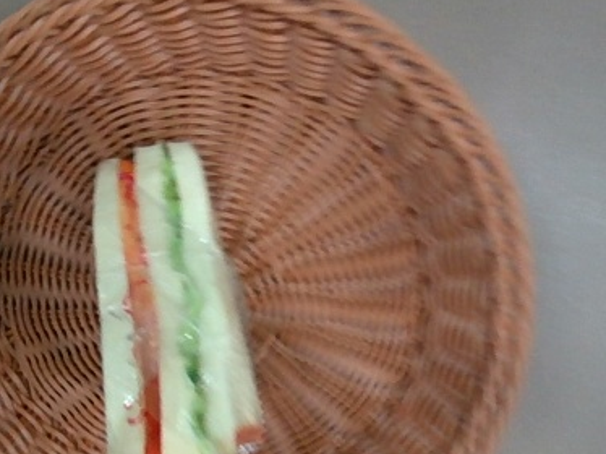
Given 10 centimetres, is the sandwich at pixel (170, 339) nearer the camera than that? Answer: No.
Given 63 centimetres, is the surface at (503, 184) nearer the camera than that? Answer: Yes.
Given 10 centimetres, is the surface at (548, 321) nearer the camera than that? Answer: No.
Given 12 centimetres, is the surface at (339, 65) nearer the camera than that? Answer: No.
